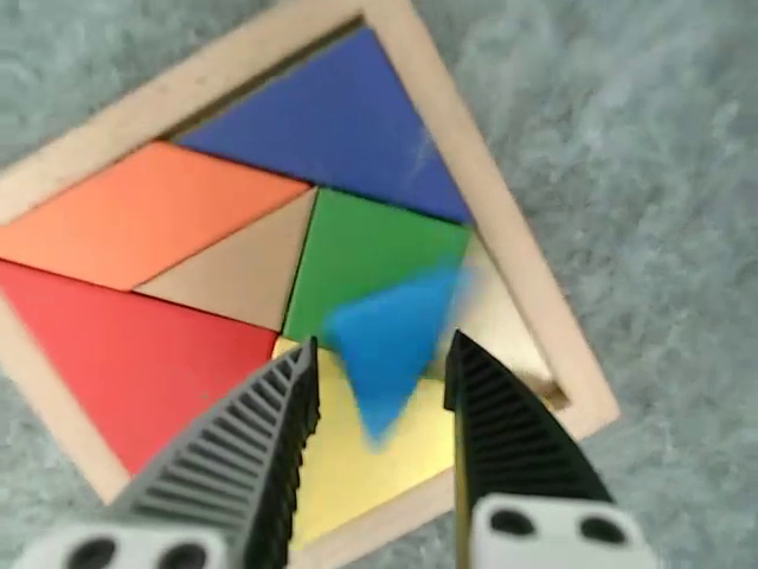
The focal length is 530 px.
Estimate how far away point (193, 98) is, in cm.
11.7
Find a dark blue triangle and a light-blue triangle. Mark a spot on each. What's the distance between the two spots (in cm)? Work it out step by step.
Dark blue triangle: at (335, 123), depth ≈ 11.9 cm
Light-blue triangle: at (383, 334), depth ≈ 12.5 cm
Gap across the image ≈ 4.8 cm
Depth gap = 12.5 − 11.9 = 0.6 cm
Straight-line distance = √(gap across the image² + depth gap²) = √(4.8² + 0.6²) = 4.8 cm
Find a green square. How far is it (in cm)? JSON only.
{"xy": [367, 245], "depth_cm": 12.2}
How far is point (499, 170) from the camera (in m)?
0.127
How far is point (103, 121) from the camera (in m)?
0.118
